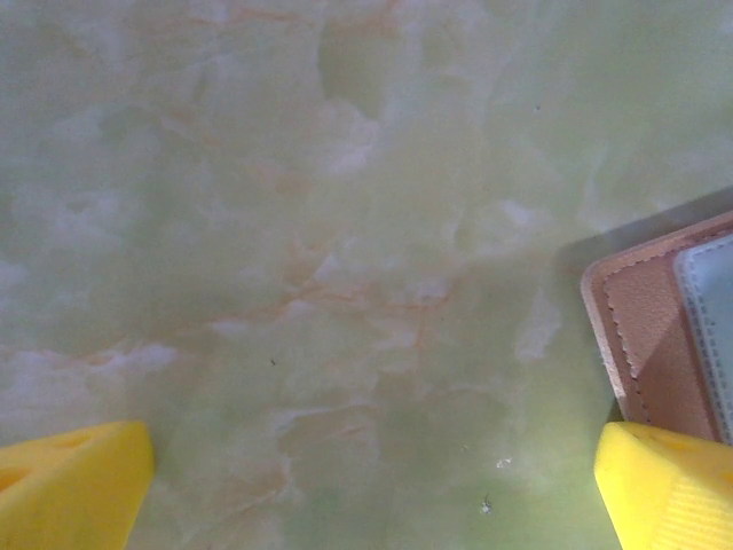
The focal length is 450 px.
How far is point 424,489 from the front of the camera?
9.5cm

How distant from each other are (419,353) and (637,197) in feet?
0.179

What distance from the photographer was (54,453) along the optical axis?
0.241ft

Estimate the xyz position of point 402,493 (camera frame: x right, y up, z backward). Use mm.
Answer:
(8, -46, -95)

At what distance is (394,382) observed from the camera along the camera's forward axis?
9.4 cm

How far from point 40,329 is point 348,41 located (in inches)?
3.43

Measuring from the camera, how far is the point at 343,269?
0.092m

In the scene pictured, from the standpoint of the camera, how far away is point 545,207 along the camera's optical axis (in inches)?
3.59

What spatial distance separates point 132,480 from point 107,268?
0.139ft

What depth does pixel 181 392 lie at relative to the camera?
0.094 meters

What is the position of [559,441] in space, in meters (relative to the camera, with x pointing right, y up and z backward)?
(0.041, -0.035, -0.094)

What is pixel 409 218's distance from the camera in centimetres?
9.1

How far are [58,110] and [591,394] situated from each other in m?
0.124

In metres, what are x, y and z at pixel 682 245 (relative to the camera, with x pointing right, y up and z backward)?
(0.064, 0.006, -0.091)

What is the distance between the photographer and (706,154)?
0.090 meters

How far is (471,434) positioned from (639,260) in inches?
1.96

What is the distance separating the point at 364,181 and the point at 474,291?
0.032 m

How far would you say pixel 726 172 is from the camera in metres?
0.090
